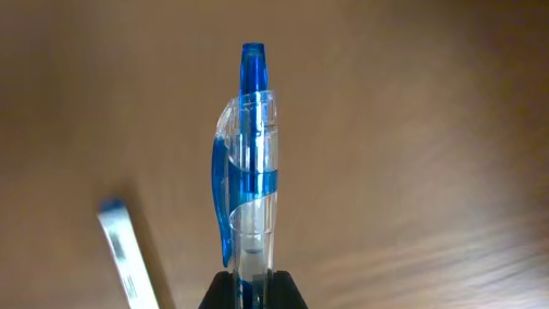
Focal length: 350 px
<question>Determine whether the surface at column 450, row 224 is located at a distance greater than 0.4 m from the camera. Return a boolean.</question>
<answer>false</answer>
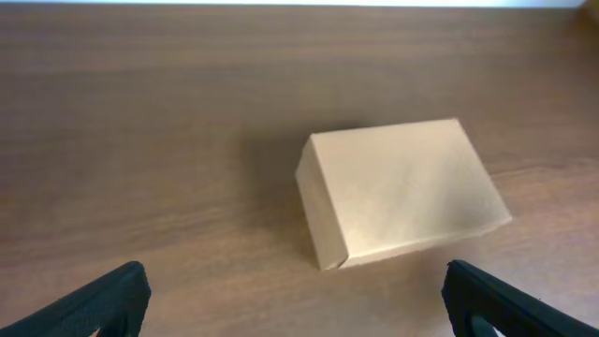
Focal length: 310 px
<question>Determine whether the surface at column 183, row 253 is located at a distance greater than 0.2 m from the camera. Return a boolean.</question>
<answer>true</answer>
